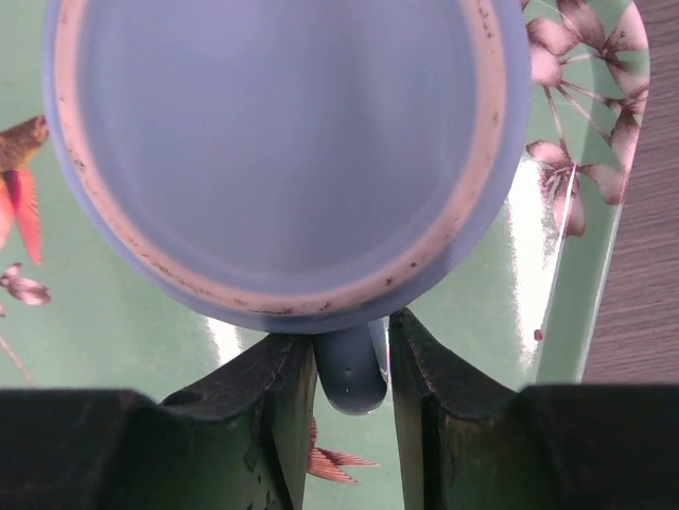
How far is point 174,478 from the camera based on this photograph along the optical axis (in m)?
0.043

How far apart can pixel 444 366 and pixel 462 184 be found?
0.040 m

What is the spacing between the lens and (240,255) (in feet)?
0.350

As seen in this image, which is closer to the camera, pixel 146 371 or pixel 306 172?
pixel 306 172

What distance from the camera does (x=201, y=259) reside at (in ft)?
0.352

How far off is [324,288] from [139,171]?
0.049 metres

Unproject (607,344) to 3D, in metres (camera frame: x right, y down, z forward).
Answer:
(0.113, 0.038, 0.186)

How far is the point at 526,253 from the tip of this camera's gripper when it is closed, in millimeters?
78

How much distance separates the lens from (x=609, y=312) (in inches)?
7.21

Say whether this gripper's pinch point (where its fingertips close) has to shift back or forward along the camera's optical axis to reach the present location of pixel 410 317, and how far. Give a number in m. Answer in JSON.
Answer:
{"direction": "back", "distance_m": 0.021}

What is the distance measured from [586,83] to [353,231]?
11.6 centimetres

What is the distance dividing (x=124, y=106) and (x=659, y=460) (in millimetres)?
110

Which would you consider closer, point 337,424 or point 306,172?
point 306,172

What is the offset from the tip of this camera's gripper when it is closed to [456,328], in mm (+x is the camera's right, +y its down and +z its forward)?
(45, 11, 39)

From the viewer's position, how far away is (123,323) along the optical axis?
20.5 cm

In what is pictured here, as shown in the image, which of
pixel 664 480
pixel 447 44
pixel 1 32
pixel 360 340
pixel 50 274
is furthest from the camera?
pixel 50 274

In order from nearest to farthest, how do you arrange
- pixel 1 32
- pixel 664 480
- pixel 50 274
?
pixel 664 480, pixel 1 32, pixel 50 274

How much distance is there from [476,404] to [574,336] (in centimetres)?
12.5

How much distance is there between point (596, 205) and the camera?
162 mm

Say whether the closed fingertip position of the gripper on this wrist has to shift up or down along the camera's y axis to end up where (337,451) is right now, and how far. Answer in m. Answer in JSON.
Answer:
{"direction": "down", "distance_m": 0.070}

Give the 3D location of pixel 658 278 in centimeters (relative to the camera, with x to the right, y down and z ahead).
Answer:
(12.9, 1.0, 17.7)

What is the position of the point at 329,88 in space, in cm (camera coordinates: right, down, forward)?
(-0.2, -3.6, 10.1)

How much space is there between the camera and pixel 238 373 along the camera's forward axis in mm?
89

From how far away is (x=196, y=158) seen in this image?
10.4cm

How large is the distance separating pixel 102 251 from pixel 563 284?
0.190 metres

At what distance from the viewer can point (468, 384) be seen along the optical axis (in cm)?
8.1

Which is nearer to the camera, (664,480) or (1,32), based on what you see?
(664,480)
